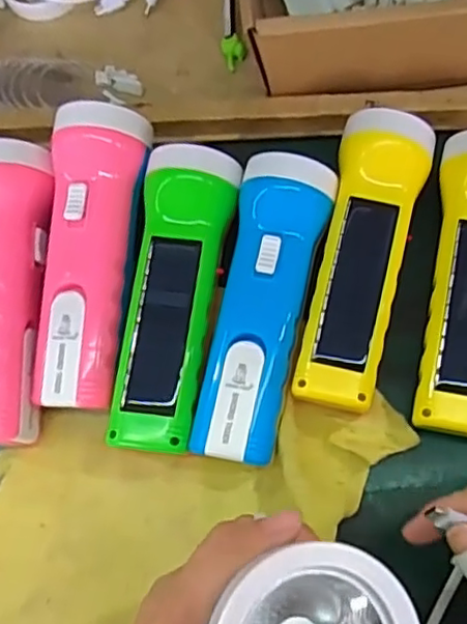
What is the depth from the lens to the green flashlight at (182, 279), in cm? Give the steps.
Opposite edges: (200, 144), (138, 450)
Actual size across the line of sight ≈ 17.0 cm
Size in pixels = sqrt((200 - 138)^2 + (450 - 144)^2) = 312 px
Focal length ≈ 660 px
Distance = focal length * actual size / size in pixels = 660 * 17.0 / 312 = 36.0 cm
